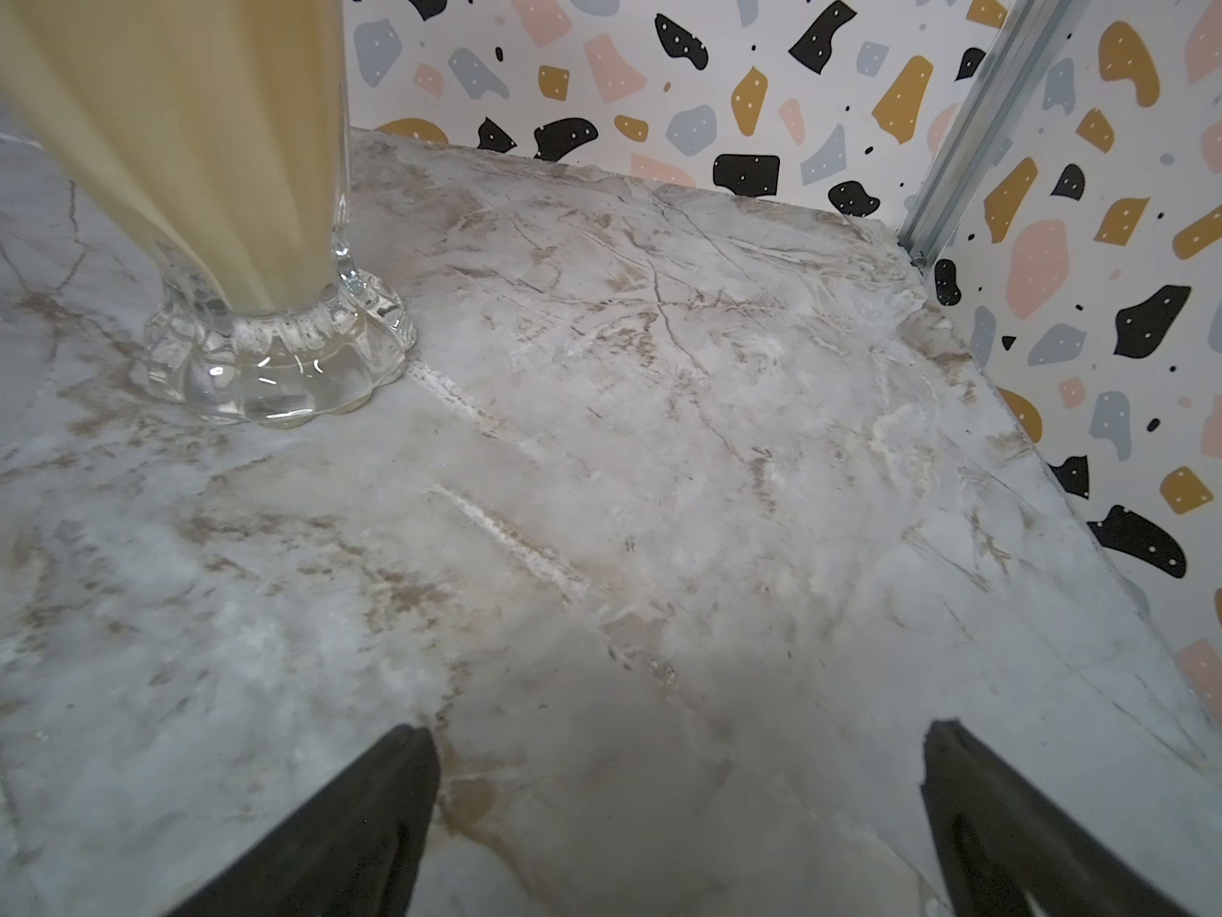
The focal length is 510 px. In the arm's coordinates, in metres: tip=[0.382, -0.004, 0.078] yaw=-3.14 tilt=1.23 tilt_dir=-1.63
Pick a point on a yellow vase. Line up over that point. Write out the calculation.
Yellow vase: pixel (195, 118)
Going straight down, the gripper lands at: (638, 825)
Offset right in the image: about -0.133 m
Offset up in the image: about 0.116 m
Image right, in the arm's axes = (cos(yaw), sin(yaw)) = (cos(-3.14), sin(-3.14)) = (-1.000, -0.002)
Image up, in the arm's axes = (-sin(yaw), cos(yaw)) = (0.002, -1.000)
Move = offset right * image right + offset up * image up = -0.133 * (-1.000, -0.002) + 0.116 * (0.002, -1.000) = (0.133, -0.116) m
New position = tip + move = (0.382, -0.004) + (0.133, -0.116) = (0.515, -0.120) m
Distance to move = sqrt(0.133^2 + (-0.116)^2) = 0.176 m
Lined up to begin with (within 0.02 m)? 0.176 >= 0.02, so no
